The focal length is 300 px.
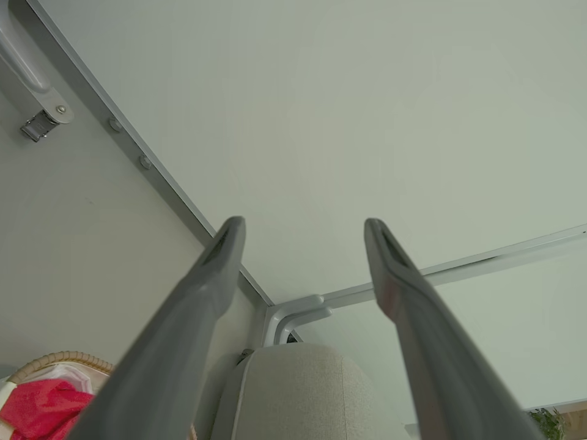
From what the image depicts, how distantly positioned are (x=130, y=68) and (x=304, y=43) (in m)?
0.31

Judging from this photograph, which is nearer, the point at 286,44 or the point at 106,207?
the point at 286,44

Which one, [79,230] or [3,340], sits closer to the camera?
[3,340]

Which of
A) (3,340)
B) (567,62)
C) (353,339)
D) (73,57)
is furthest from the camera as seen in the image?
(353,339)

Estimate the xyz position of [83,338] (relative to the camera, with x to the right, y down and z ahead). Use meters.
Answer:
(-0.332, 0.188, 0.473)

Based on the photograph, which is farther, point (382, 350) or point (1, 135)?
point (382, 350)

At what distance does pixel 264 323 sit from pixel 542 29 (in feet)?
3.00

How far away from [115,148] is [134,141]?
0.05 meters

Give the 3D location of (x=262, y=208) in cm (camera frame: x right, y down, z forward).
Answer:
(-7.1, -2.7, 70.3)

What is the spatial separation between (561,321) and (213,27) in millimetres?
1124

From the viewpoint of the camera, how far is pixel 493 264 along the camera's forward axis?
740 mm

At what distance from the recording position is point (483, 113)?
514 mm

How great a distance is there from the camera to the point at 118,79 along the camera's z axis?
0.54 m

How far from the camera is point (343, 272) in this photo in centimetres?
81.7

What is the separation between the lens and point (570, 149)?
20.81 inches

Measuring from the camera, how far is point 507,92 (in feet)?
1.59

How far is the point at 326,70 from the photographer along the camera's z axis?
1.664ft

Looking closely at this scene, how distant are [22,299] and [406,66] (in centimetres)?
68.0

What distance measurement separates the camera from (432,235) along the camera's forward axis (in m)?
0.72

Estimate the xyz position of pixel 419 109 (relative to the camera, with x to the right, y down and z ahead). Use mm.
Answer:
(222, -196, 528)

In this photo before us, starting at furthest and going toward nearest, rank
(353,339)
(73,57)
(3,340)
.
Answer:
(353,339) > (73,57) > (3,340)

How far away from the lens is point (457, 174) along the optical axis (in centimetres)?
60.1

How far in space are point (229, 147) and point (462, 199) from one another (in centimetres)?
50.1
